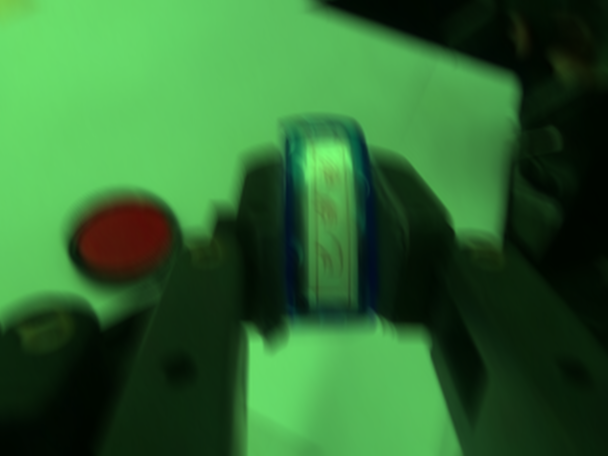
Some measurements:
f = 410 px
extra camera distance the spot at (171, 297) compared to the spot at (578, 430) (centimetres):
2.1
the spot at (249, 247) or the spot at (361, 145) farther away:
spot at (361, 145)
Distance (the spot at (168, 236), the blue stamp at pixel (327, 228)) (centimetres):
18.6
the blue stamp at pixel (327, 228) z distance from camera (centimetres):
10.2
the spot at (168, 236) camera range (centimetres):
26.3
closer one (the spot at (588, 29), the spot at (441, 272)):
spot at (441, 272)
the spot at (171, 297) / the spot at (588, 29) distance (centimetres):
33.8
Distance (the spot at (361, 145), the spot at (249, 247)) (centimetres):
4.3
